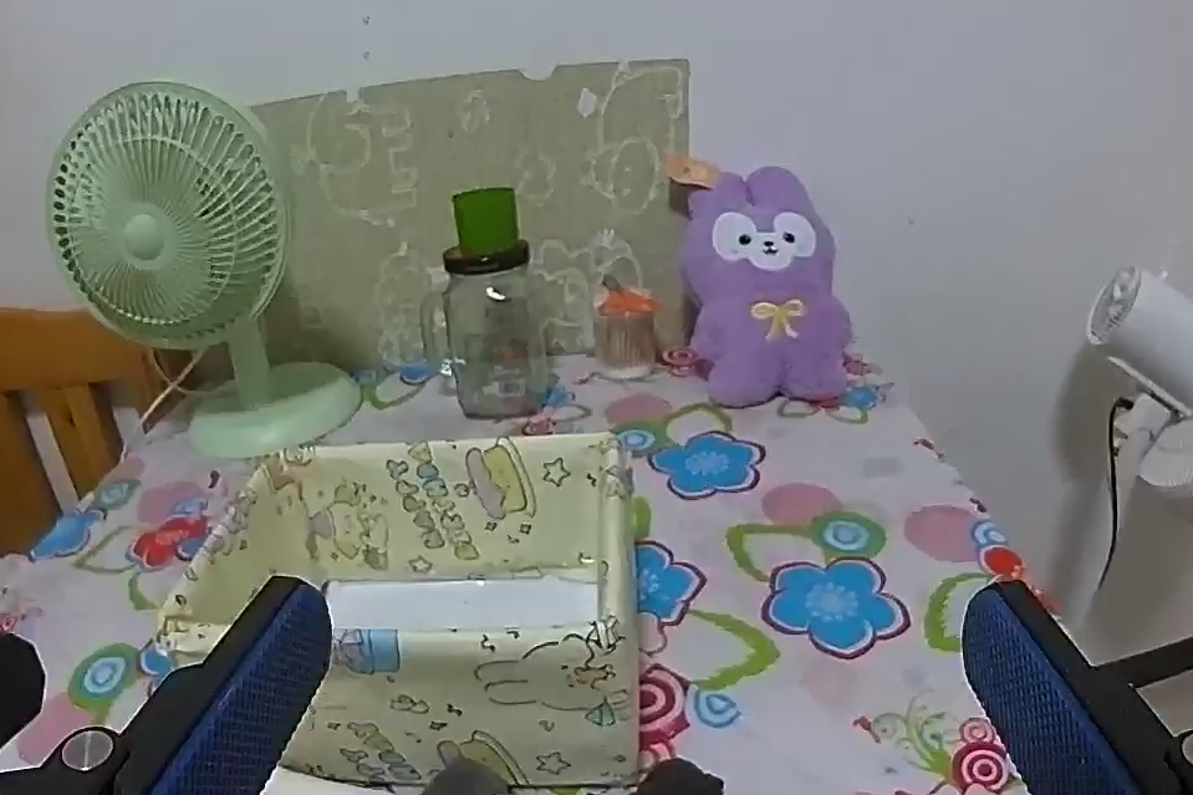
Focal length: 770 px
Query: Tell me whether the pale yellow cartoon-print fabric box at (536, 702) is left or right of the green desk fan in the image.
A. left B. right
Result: B.
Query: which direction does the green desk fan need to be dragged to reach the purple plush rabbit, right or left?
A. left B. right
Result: B.
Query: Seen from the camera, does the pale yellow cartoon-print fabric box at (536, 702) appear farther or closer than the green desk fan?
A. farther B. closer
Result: B.
